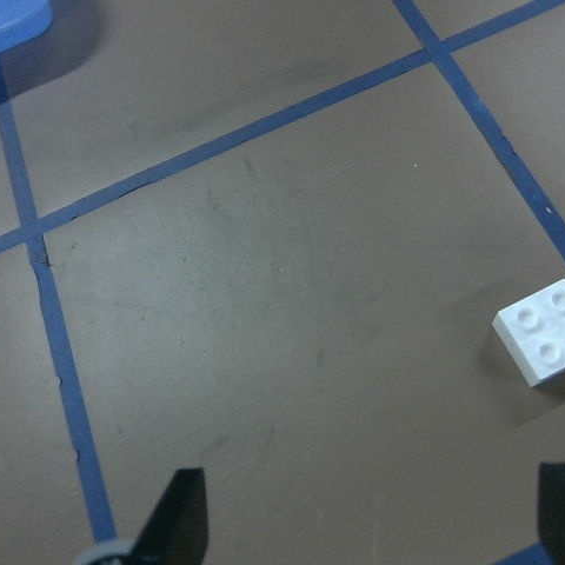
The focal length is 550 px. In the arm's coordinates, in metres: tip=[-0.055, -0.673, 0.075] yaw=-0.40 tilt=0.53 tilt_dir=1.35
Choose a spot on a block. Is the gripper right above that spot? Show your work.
Block: pixel (550, 332)
Where the gripper would land: (377, 491)
Offset right in the image: about 0.073 m
Offset up in the image: about 0.057 m
Image right, in the arm's axes = (cos(yaw), sin(yaw)) = (cos(-0.40), sin(-0.40)) = (0.921, -0.389)
Image up, in the arm's axes = (-sin(yaw), cos(yaw)) = (0.389, 0.921)
Move = offset right * image right + offset up * image up = 0.073 * (0.921, -0.389) + 0.057 * (0.389, 0.921) = (0.089, 0.024) m
Goal = tip + move = (-0.055, -0.673) + (0.089, 0.024) = (0.034, -0.649) m
Distance to move = sqrt(0.089^2 + 0.024^2) = 0.092 m
Lined up (within 0.02 m)? 0.092 >= 0.02, so no
